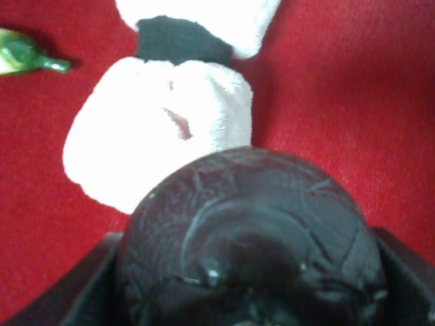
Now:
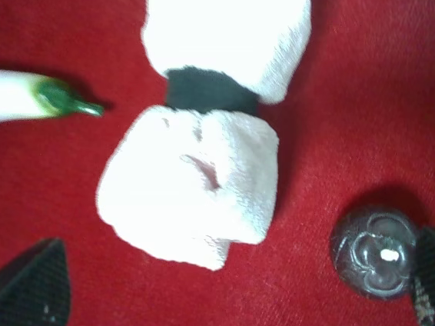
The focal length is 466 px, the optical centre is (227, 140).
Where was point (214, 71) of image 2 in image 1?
[187, 21]
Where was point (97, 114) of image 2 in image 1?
[62, 70]
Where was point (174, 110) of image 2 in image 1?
[146, 60]
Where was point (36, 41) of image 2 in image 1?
out of view
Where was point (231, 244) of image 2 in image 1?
hidden
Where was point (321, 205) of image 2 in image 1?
hidden
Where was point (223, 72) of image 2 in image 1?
[196, 23]
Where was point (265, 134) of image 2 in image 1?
[239, 85]
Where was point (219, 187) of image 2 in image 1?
[192, 136]
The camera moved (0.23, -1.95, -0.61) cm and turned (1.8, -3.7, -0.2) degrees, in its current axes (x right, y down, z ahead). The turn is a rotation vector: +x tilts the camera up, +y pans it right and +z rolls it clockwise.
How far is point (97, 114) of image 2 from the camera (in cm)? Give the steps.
Same point in image 1: (62, 70)
Lens distortion: small
Without the rotation = (62, 70) rotated by (-1.8, 3.7, 0.2) degrees = (96, 86)
Disparity in y = 86 - 114 = -28 px
Pixels from centre = 86 - 140 = -54 px
Depth = (focal length * move down - pixels from centre * move ahead) / disparity = (466 * (-1.95) - (-54) * (-0.61)) / (-28) = (-908.7 - 32.94) / (-28) = -941.64 / (-28) = 33.6 cm
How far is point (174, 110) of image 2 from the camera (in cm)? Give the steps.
Same point in image 1: (146, 60)
Lens distortion: small
Without the rotation = (146, 60) rotated by (-1.8, 3.7, 0.2) degrees = (177, 75)
Disparity in y = 75 - 110 = -35 px
Pixels from centre = 75 - 140 = -65 px
Depth = (focal length * move down - pixels from centre * move ahead) / disparity = (466 * (-1.95) - (-65) * (-0.61)) / (-35) = (-908.7 - 39.65) / (-35) = -948.35 / (-35) = 27.1 cm
